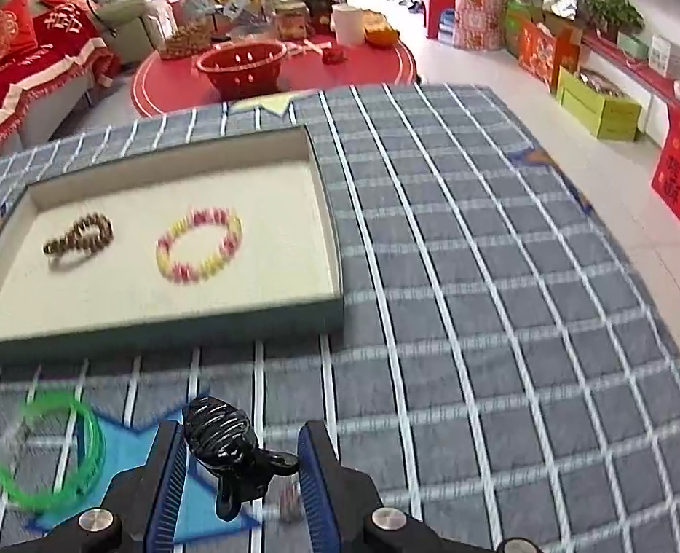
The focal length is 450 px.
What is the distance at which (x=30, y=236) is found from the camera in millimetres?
357

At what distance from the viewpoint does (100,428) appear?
22.1cm

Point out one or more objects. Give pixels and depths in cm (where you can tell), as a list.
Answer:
- checked mat (469, 380): 24.6 cm
- green bangle (51, 453)

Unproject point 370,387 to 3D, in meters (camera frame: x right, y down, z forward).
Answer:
(0.018, 0.060, 0.244)

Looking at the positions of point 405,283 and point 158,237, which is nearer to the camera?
point 405,283

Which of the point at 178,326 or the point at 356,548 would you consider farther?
the point at 178,326

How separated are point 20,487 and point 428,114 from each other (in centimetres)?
50.1

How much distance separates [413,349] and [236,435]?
6.64 inches

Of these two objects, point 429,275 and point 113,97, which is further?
point 113,97

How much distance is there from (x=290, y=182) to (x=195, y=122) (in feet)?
0.65

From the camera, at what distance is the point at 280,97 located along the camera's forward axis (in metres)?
0.52

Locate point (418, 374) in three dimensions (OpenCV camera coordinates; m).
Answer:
(0.046, 0.054, 0.249)

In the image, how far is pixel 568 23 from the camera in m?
1.82

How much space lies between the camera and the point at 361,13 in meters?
0.98

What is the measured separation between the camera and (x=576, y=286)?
0.29m

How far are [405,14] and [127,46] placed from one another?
6.450ft

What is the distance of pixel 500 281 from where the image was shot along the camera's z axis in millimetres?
298

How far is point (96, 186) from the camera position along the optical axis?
385mm
